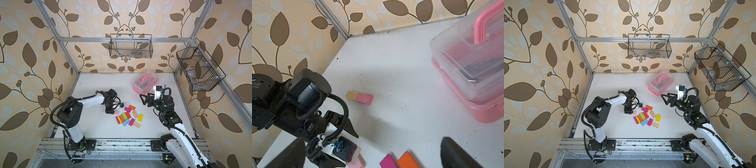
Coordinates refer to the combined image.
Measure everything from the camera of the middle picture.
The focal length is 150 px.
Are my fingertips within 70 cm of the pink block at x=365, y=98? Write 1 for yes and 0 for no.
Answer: 1
